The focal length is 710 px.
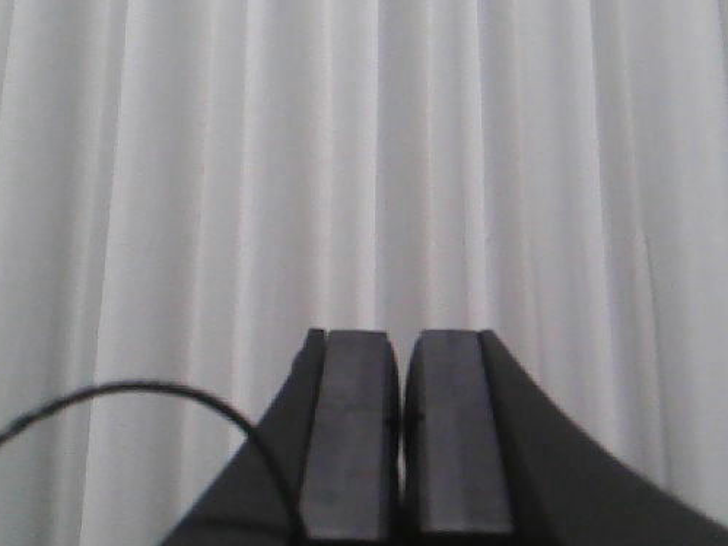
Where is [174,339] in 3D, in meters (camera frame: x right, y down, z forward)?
(-0.229, 0.079, 0.893)

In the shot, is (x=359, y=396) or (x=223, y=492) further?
(x=359, y=396)

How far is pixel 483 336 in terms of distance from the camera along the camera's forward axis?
11.7 cm

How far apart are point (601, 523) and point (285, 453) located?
35mm

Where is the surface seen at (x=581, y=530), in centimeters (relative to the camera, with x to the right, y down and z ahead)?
(2.0, 2.3, 6.6)

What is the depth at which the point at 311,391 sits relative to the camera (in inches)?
3.90

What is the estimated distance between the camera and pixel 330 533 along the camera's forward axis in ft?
0.244

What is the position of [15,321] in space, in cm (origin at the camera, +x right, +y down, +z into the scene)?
(-42.4, 5.7, 91.3)

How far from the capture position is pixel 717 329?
0.855 m

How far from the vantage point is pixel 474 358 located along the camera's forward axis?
0.110m

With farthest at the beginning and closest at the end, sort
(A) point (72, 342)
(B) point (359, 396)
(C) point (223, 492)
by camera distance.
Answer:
(A) point (72, 342) > (B) point (359, 396) > (C) point (223, 492)

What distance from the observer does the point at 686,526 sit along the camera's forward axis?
6.6cm

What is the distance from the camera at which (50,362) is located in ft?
3.009

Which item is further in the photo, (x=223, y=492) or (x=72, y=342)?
(x=72, y=342)

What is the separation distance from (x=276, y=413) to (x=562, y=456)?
0.116 feet

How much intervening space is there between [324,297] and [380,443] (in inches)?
31.24

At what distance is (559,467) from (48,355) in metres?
0.934

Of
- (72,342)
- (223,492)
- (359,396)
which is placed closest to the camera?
(223,492)

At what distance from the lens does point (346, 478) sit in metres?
0.082

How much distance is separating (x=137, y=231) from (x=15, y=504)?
0.341m

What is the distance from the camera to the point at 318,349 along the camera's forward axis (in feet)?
0.369
